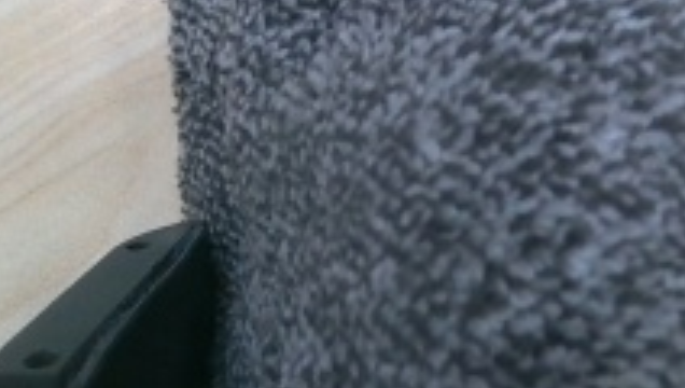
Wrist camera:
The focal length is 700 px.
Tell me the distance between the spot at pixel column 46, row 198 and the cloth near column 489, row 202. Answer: 3.9 inches.
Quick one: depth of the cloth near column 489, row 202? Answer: 1.9 inches.
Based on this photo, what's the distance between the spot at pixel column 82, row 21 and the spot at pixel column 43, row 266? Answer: 2.0 inches.
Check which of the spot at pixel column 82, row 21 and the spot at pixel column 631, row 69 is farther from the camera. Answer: The spot at pixel column 82, row 21.
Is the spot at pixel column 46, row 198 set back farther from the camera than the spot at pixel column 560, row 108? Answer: Yep.
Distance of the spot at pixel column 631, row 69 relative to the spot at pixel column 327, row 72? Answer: 1.1 inches.
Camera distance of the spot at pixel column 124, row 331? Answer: 2.9 inches.
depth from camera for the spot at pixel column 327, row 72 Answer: 2.6 inches.
